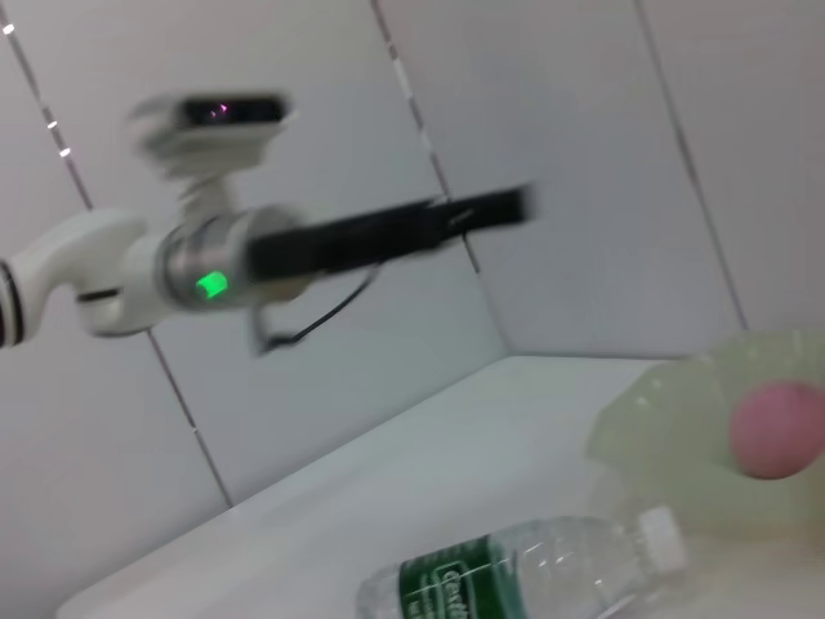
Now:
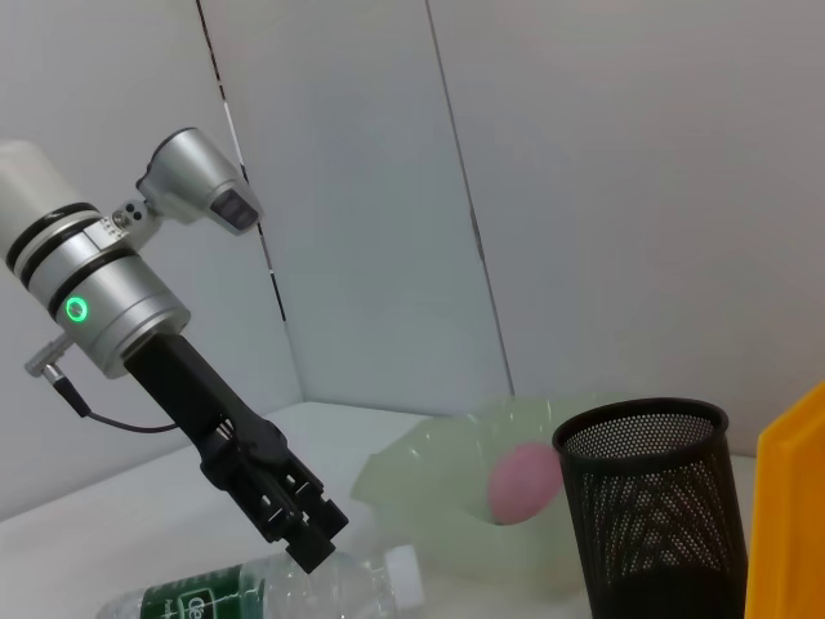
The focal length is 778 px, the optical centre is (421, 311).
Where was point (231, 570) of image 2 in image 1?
[479, 541]
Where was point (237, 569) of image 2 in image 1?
[485, 540]
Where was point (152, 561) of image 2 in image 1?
[395, 527]
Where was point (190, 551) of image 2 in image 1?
[428, 516]
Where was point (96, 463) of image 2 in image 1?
[327, 435]
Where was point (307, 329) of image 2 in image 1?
[505, 284]
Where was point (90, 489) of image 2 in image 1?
[326, 459]
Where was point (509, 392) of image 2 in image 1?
[741, 325]
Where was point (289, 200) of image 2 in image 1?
[471, 155]
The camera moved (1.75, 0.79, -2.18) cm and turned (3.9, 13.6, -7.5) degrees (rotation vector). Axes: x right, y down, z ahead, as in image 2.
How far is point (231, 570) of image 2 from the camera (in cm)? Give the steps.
In image 1: (479, 541)
Lens distortion: small
Corrected for the turn = (479, 541) rotated by (-3.9, -13.6, 7.5) degrees = (257, 598)
Parallax in y = 598 - 570 = 28 px
Pixels from centre = 598 - 311 = 287 px
Depth = (focal length · move down - pixels from centre · move ahead) / parallax = (778 · 0.79 - 287 · (-2.18)) / 28 = (614.62 - (-625.66)) / 28 = 1240.28 / 28 = 44.3 cm
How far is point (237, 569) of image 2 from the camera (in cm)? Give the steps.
In image 1: (485, 540)
Lens distortion: small
Corrected for the turn = (485, 540) rotated by (-3.9, -13.6, 7.5) degrees = (264, 597)
Parallax in y = 597 - 569 = 28 px
Pixels from centre = 597 - 311 = 286 px
Depth = (focal length · move down - pixels from centre · move ahead) / parallax = (778 · 0.79 - 286 · (-2.18)) / 28 = (614.62 - (-623.48)) / 28 = 1238.1 / 28 = 44.2 cm
